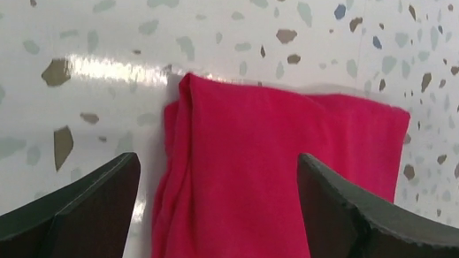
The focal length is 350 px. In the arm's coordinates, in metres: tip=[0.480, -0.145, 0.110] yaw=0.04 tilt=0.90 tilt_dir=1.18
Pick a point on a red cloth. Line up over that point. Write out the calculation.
Red cloth: at (231, 249)
Spot straight below the gripper: (154, 131)
Offset right in the picture: about 0.044 m
Offset up in the picture: about -0.080 m
Picture right, in the arm's axes = (cos(yaw), sin(yaw)) = (cos(0.04), sin(0.04)) = (0.999, 0.040)
Picture up, in the arm's axes = (-sin(yaw), cos(yaw)) = (-0.040, 0.999)
Move = offset right * picture right + offset up * picture up = 0.044 * (0.999, 0.040) + (-0.080) * (-0.040, 0.999) = (0.047, -0.078) m
Goal = tip + move = (0.480, -0.145) + (0.047, -0.078) = (0.527, -0.223) m
Length of the move = sqrt(0.047^2 + (-0.078)^2) = 0.091 m
Lined up already (within 0.02 m)? 0.091 >= 0.02, so no
